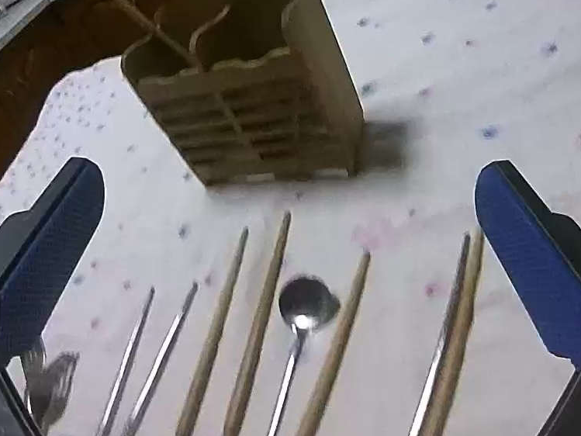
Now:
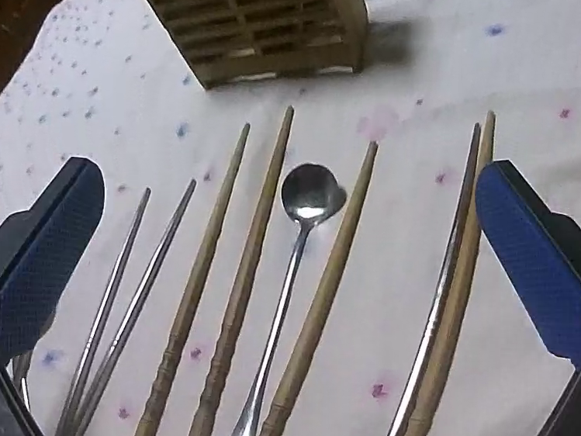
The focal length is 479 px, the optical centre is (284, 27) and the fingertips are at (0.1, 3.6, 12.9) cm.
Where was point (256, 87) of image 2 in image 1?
[254, 188]
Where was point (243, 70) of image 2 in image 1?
[241, 171]
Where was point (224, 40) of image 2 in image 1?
[222, 146]
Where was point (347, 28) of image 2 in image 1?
[341, 137]
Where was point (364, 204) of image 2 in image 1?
[358, 310]
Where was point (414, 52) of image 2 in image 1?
[409, 156]
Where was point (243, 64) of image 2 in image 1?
[241, 165]
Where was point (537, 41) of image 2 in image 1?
[532, 142]
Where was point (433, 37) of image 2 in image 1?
[427, 140]
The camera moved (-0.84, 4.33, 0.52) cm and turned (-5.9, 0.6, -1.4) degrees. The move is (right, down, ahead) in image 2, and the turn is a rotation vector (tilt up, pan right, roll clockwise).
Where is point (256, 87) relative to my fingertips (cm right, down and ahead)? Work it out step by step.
Same point in image 1: (254, 188)
Lens distortion: too large to triangulate
Depth by eye ≈ 37.9 cm
Right of the camera = (x - centre x) · depth / focal length = (256 - 284) · 37.9 / 479 = -2.2 cm
Down from the camera = (y - centre y) · depth / focal length = (87 - 27) · 37.9 / 479 = 4.7 cm
From the fingertips = (right, down, depth) - fingertips = (-2.2, 4.7, 37.9) - (0.1, 3.6, 12.9) = (-2.3, 1.1, 25.0) cm
Would the fingertips close on that exact spot? no
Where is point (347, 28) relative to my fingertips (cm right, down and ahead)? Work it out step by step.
Same point in image 1: (341, 137)
Lens distortion: small
Corrected for the turn = (341, 137) rotated by (5.9, -0.6, 1.4) degrees = (333, 87)
Disparity in y = 87 - 28 = 59 px
Pixels from centre = 87 - 27 = 60 px
Depth = (focal length · move down - pixels from centre · move ahead) / disparity = (479 · 4.33 - 60 · 0.52) / 59 = (2074.07 - 31.2) / 59 = 2042.87 / 59 = 34.6 cm
Right of the camera = (x - centre x) · depth / focal length = (347 - 284) · 34.6 / 479 = 4.6 cm
Down from the camera = (y - centre y) · depth / focal length = (28 - 27) · 34.6 / 479 = 0.1 cm
From the fingertips = (right, down, depth) - fingertips = (4.6, 0.1, 34.6) - (0.1, 3.6, 12.9) = (4.5, -3.5, 21.7) cm
Would the fingertips close on that exact spot? no
